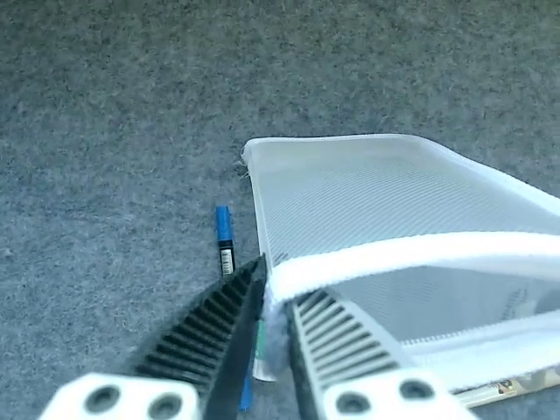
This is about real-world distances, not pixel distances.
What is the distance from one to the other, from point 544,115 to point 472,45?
0.256ft

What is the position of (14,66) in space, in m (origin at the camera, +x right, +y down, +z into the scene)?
(-0.208, -0.111, 0.307)

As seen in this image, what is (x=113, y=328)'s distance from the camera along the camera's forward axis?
280 mm

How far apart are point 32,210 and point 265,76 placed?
0.20 m

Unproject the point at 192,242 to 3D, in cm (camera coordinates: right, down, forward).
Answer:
(-6.4, 2.5, 28.9)

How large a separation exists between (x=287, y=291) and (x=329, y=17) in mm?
274

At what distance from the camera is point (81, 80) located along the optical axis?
0.31m

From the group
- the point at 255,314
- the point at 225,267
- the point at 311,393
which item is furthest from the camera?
the point at 225,267

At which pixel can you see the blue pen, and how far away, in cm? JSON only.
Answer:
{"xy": [225, 240], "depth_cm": 28.4}

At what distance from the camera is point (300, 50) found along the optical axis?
0.31m

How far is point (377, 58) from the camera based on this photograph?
310mm

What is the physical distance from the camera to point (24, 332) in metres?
0.28

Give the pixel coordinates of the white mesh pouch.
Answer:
(377, 206)

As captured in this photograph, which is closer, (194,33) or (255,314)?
(255,314)

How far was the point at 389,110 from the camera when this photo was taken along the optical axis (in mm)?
304

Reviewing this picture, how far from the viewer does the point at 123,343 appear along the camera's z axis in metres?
0.28

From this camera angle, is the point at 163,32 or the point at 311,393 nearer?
the point at 311,393

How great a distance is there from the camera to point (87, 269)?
11.29 inches

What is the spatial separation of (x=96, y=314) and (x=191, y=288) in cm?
6.9
